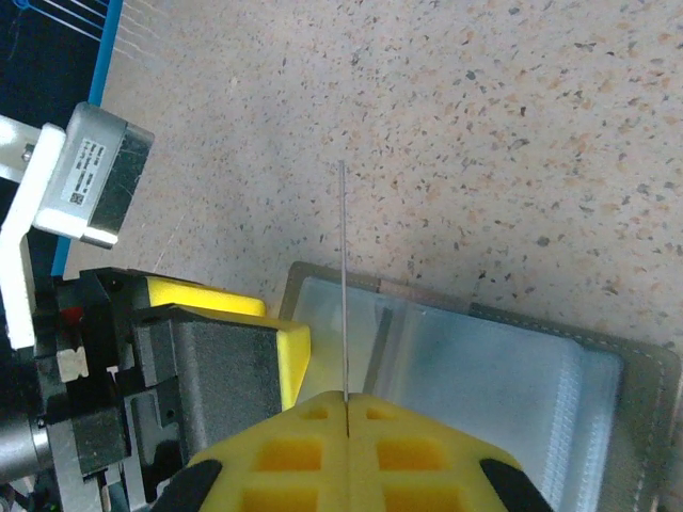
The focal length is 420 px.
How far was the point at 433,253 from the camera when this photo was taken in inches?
6.39

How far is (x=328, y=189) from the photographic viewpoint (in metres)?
0.21

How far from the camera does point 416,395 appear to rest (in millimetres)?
149

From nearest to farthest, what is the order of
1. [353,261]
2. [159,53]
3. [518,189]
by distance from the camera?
[518,189] → [353,261] → [159,53]

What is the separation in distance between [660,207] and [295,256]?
154 mm

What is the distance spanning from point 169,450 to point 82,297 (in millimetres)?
62

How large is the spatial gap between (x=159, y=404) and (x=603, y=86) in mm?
174

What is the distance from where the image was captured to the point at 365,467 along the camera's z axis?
0.201ft

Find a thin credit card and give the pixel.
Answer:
(344, 267)

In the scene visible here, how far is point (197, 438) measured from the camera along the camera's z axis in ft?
0.45

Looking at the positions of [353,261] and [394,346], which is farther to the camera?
[353,261]

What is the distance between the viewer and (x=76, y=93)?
0.62m

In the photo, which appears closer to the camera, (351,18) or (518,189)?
(518,189)

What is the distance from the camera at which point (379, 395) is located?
161 millimetres

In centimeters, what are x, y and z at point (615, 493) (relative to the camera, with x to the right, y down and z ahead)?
(7.2, 6.1, 10.9)

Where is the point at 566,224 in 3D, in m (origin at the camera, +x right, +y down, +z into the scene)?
(0.071, -0.011, 0.131)

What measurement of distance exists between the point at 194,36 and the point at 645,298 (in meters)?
0.39

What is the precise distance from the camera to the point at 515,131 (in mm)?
148
